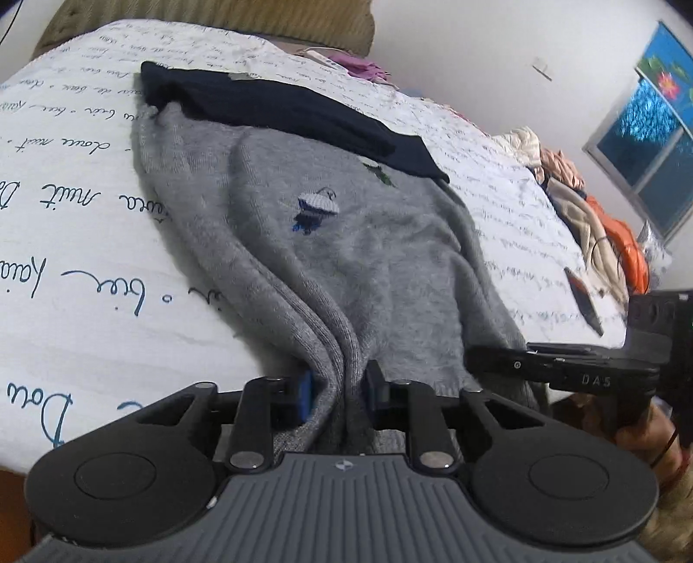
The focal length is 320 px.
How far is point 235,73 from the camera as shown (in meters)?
0.404

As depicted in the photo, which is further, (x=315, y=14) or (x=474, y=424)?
(x=315, y=14)

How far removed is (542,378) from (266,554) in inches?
7.90

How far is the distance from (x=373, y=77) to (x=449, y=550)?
1.311 metres

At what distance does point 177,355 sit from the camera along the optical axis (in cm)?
13.1

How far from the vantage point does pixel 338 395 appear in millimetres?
132

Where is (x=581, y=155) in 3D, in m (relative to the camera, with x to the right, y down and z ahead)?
(1.770, -1.004, 1.753)

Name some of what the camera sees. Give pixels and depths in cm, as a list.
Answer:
- white sheet (87, 217): 14.7 cm
- grey knit sweater (368, 243): 22.3 cm
- small boat emblem (316, 208): 25.5 cm

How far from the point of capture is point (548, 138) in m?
1.800

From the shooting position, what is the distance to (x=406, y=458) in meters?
0.062

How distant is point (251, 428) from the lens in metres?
0.071

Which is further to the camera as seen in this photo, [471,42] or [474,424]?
[471,42]

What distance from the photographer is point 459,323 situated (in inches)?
9.36

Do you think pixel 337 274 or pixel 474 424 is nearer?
pixel 474 424

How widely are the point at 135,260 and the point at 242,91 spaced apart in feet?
0.908

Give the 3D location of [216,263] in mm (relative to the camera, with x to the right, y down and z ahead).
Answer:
(-65, -14, 159)

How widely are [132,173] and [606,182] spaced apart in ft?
9.169

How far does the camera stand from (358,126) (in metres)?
0.381
